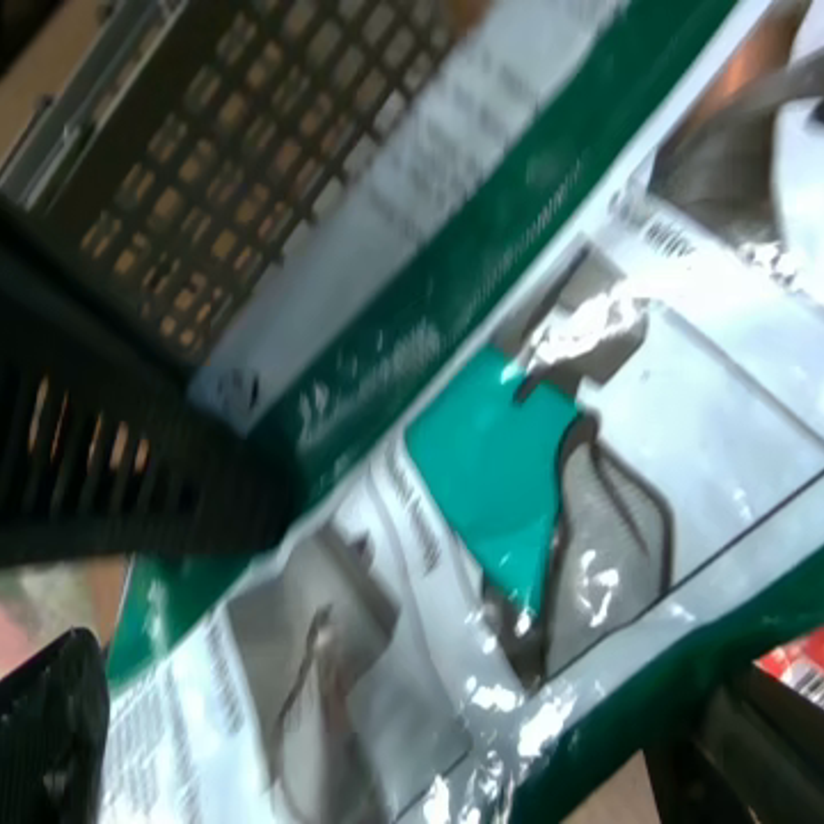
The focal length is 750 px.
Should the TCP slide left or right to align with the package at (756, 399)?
right
